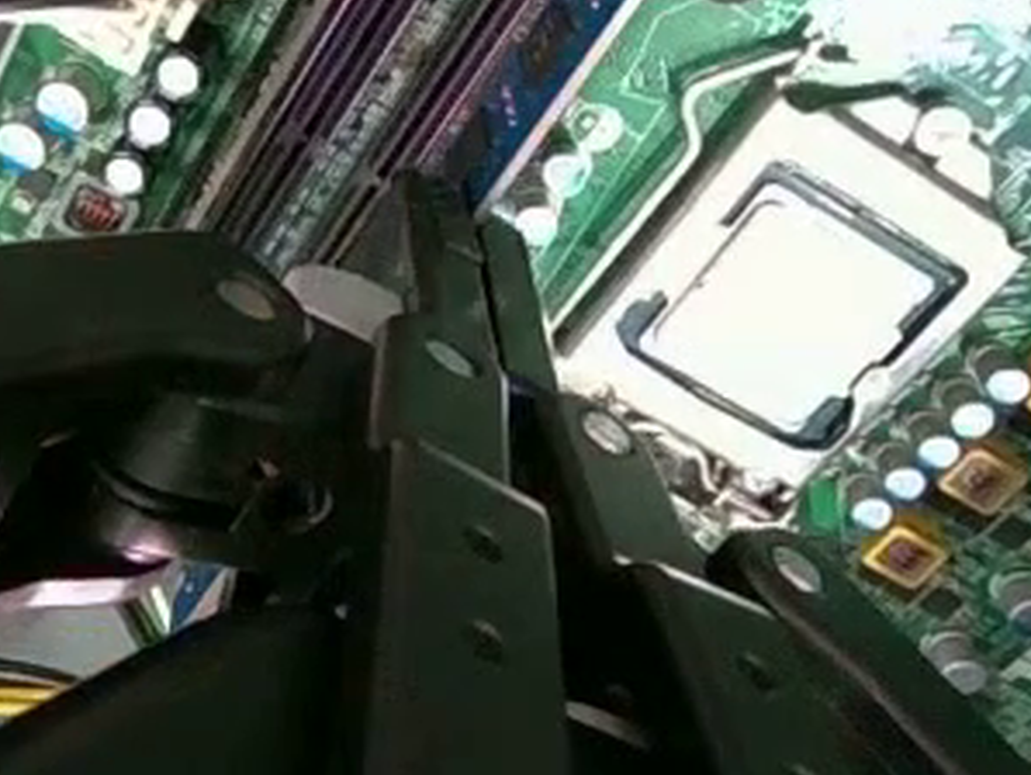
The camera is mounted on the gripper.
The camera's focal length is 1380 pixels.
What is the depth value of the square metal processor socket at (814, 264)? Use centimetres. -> 20.0 centimetres
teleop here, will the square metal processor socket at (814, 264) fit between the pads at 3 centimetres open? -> No
